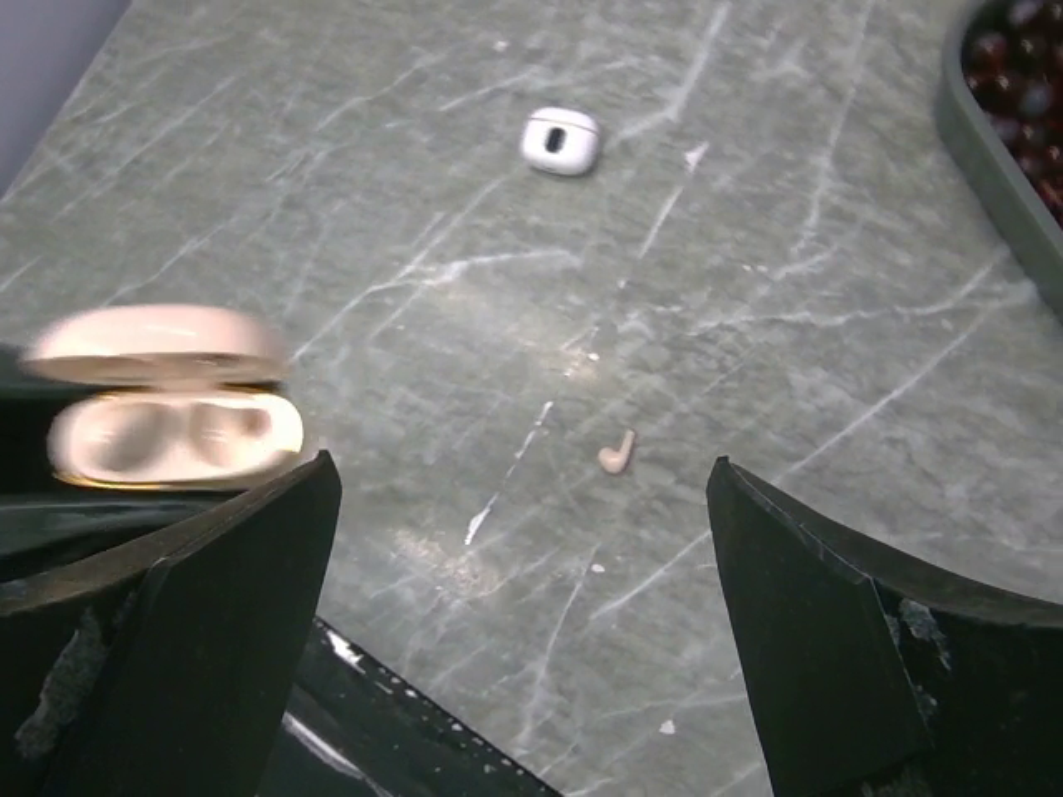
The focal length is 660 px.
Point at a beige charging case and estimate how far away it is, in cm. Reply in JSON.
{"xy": [178, 427], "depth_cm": 15.3}
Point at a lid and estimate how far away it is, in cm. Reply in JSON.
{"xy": [138, 344], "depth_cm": 13.9}
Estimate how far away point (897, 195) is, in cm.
43.8
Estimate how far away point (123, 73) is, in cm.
55.7
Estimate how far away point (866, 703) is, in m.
0.075
